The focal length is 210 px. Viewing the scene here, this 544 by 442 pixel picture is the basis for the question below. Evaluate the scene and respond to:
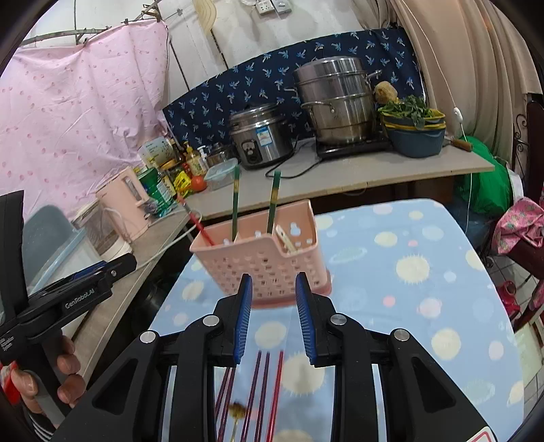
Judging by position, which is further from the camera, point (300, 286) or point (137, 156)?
point (137, 156)

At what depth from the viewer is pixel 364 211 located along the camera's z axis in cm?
46.8

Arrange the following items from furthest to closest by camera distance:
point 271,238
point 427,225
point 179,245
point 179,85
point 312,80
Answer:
point 179,85, point 179,245, point 312,80, point 427,225, point 271,238

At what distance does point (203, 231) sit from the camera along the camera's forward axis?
1.119 ft

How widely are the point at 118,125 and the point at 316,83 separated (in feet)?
3.114

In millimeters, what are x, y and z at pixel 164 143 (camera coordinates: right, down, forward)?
(-663, -517, 1078)

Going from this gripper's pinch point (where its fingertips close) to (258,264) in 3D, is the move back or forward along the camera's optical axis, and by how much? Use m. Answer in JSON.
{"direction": "forward", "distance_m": 0.160}

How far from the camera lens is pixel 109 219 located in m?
0.578

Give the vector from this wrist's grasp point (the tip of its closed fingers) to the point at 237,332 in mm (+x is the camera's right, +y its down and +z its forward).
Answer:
(-15, 4, -55)

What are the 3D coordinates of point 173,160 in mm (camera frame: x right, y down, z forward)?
(-559, -382, 1047)

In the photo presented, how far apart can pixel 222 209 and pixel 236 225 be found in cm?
35.5

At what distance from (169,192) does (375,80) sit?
110.7 cm

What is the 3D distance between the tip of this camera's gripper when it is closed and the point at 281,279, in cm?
18.0

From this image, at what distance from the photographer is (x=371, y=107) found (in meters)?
0.602

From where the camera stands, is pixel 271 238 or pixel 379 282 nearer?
pixel 271 238

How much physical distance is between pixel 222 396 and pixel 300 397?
0.374ft

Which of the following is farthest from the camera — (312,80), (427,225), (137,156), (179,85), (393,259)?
(179,85)

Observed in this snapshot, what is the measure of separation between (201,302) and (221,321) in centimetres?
37.5

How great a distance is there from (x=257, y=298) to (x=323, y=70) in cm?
68.1

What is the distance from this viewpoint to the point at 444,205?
0.612 metres

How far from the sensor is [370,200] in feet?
2.008

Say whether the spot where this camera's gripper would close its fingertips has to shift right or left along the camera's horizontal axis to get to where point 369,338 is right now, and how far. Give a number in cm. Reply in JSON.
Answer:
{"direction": "right", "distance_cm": 3.7}

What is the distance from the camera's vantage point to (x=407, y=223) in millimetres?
381

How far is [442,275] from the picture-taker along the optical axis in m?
0.253

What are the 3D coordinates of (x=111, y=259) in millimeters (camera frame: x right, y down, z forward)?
(-535, 101, 539)

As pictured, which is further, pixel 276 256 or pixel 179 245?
pixel 179 245

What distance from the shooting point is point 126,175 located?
0.605m
